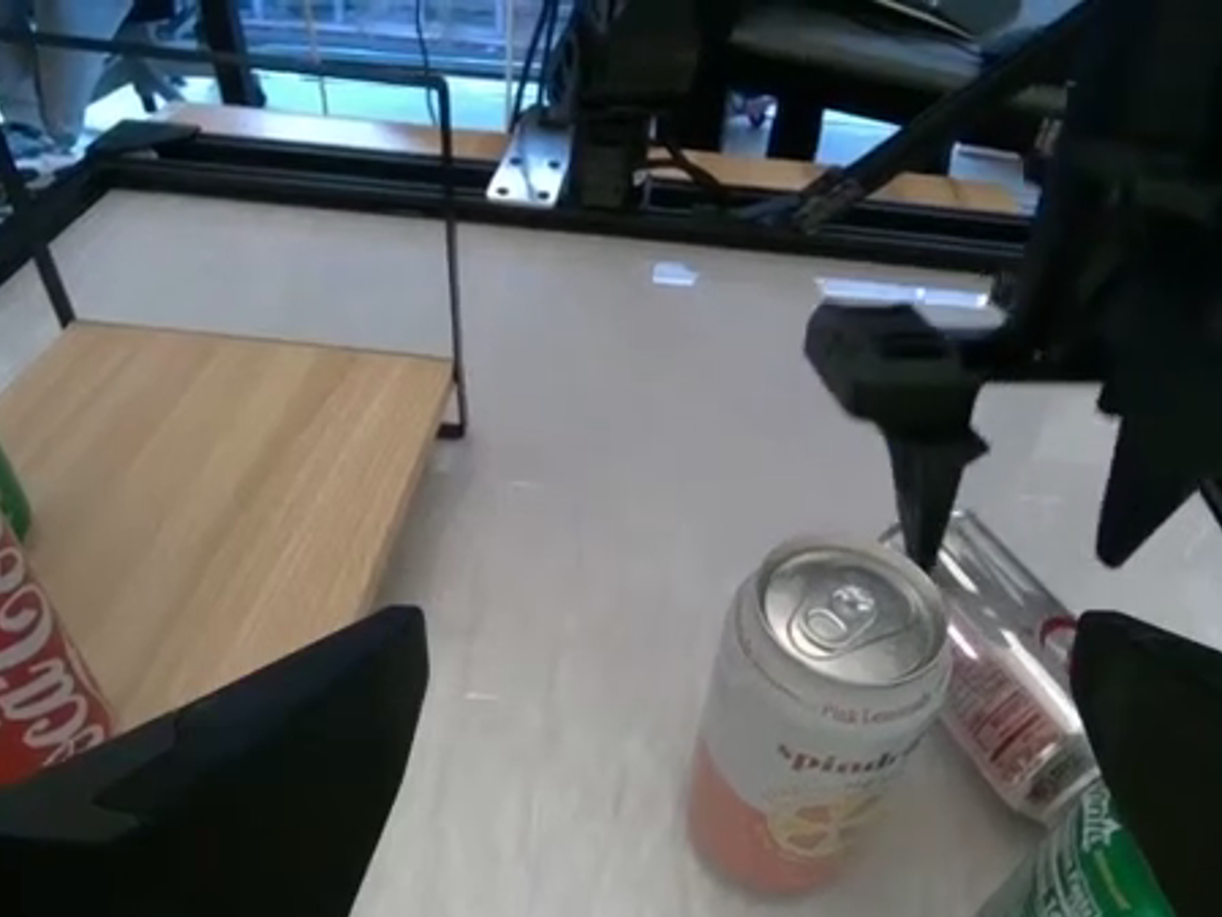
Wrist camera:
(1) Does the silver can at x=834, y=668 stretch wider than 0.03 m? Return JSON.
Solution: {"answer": true}
